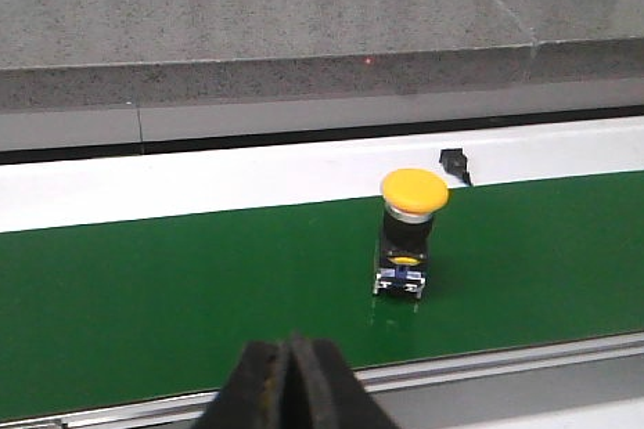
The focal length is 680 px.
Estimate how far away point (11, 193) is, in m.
0.592
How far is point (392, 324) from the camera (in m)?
0.400
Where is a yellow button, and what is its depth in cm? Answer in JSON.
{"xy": [412, 190], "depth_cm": 37.3}
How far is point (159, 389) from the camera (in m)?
0.361
